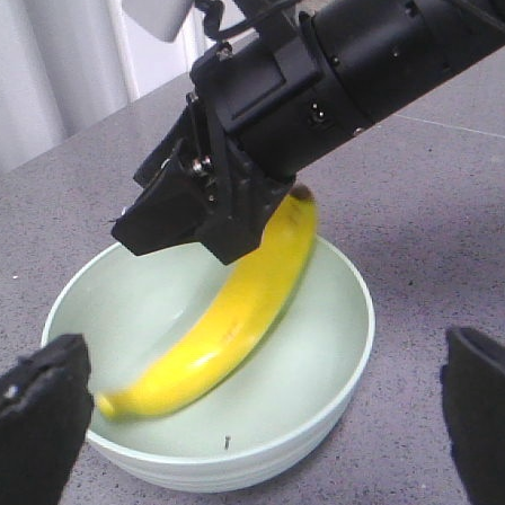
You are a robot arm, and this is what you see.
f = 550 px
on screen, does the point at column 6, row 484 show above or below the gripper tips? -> below
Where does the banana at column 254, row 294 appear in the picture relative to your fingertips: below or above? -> above
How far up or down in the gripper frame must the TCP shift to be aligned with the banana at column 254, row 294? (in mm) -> down 91 mm
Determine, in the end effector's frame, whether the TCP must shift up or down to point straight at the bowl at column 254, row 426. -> down
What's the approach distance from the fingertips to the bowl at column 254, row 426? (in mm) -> 199 mm
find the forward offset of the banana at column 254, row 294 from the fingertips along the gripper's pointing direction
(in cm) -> 23.2 cm
